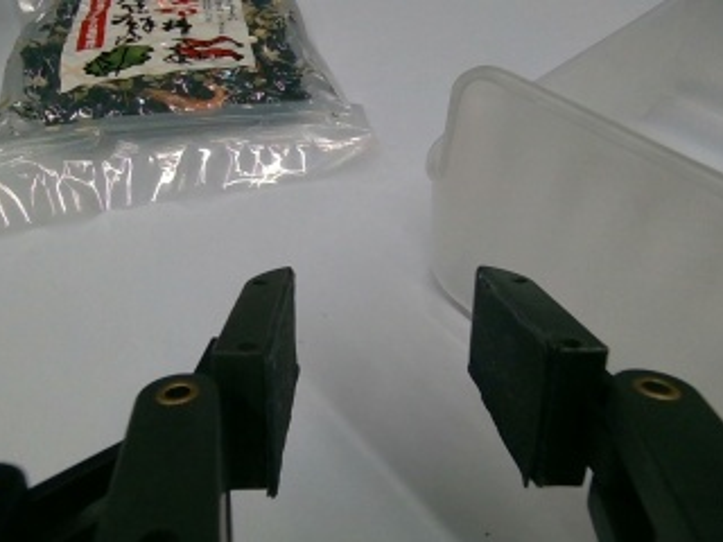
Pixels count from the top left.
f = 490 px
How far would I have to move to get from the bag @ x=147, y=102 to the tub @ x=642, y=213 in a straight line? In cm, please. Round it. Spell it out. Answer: Twenty-two centimetres.
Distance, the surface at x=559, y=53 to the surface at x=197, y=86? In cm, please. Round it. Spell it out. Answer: Twenty-one centimetres.
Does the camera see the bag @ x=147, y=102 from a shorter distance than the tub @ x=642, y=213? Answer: No.
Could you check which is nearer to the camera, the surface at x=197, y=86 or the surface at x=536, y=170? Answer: The surface at x=536, y=170.
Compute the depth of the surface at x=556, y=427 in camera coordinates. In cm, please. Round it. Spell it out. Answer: Seven centimetres.
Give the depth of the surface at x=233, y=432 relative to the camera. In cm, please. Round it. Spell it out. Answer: Seven centimetres.
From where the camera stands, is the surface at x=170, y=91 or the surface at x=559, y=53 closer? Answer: The surface at x=170, y=91.
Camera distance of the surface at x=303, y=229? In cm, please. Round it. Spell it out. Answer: Twenty centimetres.
